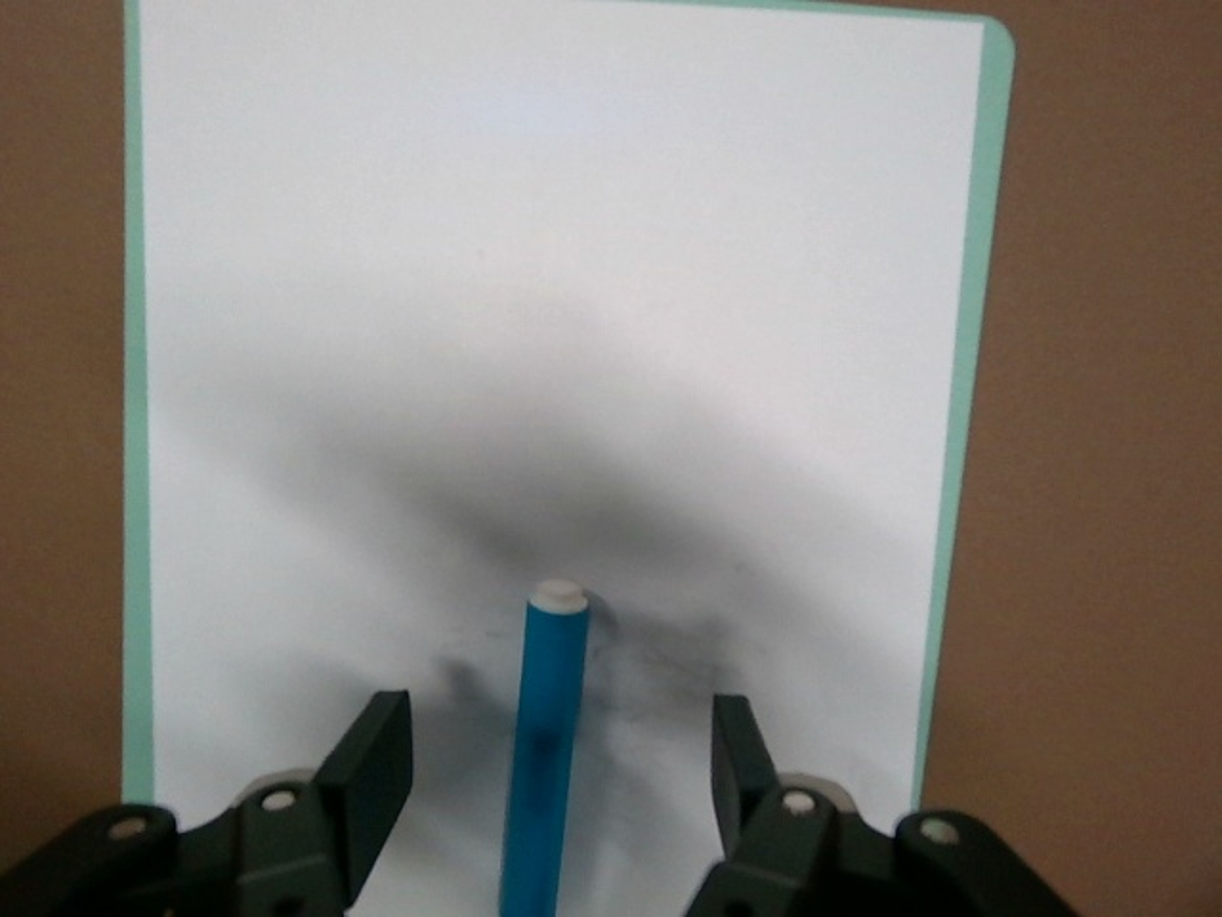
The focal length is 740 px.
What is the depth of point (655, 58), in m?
0.18
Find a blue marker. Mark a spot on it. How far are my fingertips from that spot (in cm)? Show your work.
Where the fingertips would meet: at (566, 731), depth ≈ 16.4 cm
Blue marker: at (545, 747), depth ≈ 19.1 cm
Ahead = object depth - fingertip depth = 19.1 - 16.4 = 2.7 cm
Right of the fingertips ≈ -0.7 cm
Down from the fingertips ≈ 1.4 cm
Distance = √(ahead² + right² + down²) = √(2.7² + (-0.7)² + 1.4²) = 3.1 cm
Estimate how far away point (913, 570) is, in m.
0.20
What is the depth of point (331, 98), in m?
0.19
